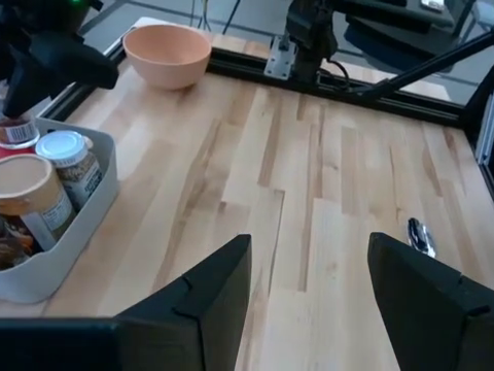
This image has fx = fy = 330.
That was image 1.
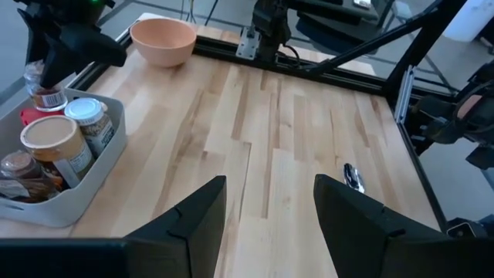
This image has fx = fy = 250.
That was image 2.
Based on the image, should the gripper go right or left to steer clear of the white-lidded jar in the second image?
right
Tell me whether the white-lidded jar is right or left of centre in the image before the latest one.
left
